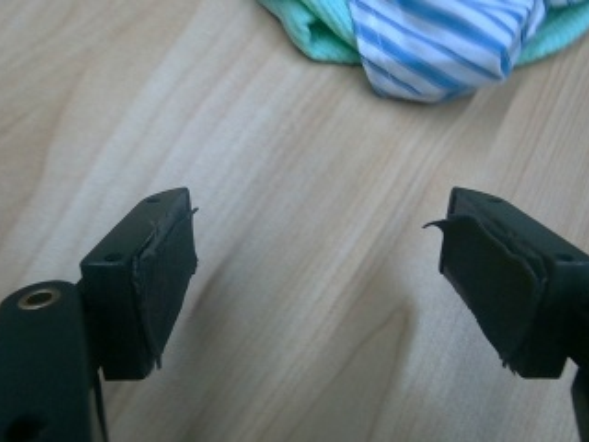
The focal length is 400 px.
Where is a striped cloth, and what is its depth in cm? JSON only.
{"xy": [440, 46], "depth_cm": 12.8}
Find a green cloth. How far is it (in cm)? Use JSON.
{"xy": [315, 21], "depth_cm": 15.0}
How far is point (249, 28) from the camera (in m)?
0.155
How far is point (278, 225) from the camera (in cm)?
12.2
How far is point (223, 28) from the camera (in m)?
0.154
